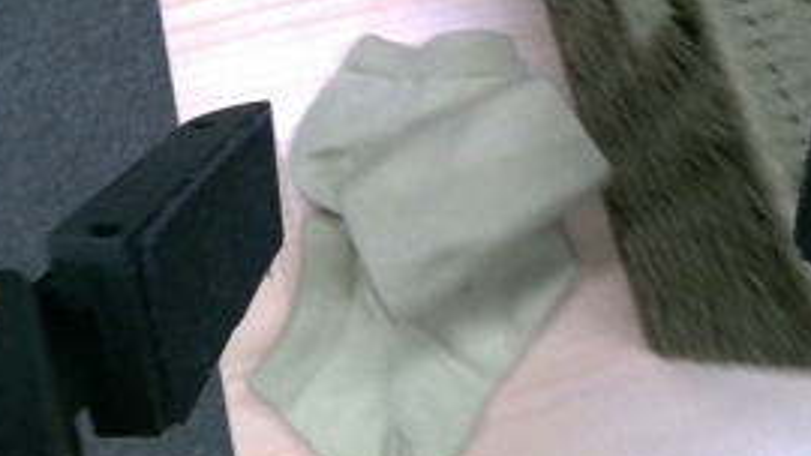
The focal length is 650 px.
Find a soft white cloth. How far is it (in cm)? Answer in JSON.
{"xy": [455, 169], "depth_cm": 19.8}
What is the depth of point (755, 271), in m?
0.147
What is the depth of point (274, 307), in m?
0.233
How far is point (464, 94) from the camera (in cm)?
25.6
